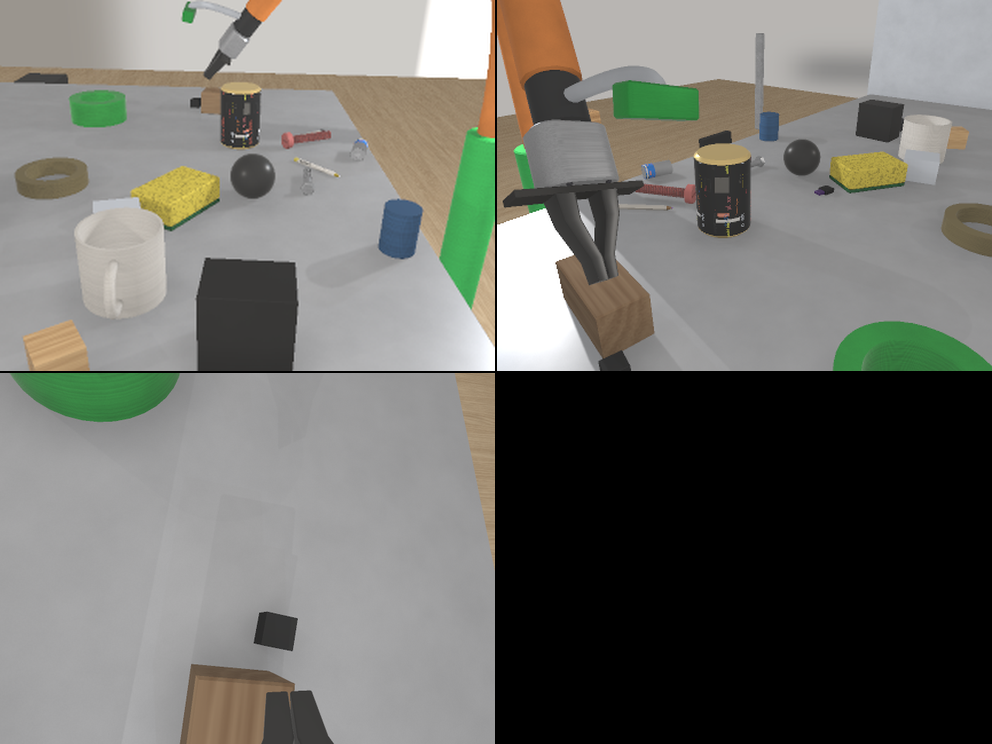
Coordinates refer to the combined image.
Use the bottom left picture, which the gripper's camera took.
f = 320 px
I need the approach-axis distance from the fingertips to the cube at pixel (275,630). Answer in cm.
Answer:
6.4 cm
